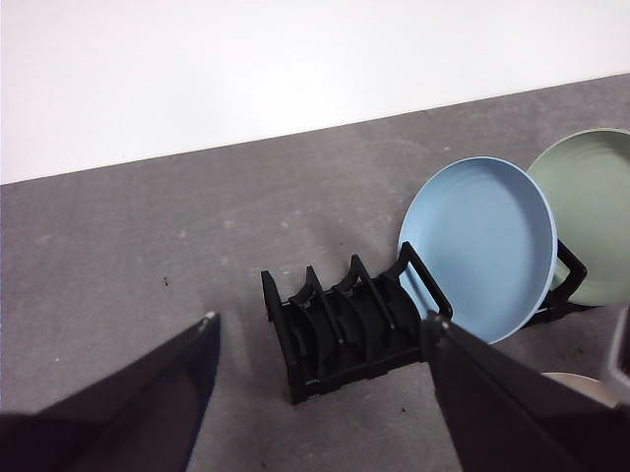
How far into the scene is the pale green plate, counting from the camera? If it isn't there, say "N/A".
52.9 centimeters
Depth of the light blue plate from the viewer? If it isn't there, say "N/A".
49.1 centimeters
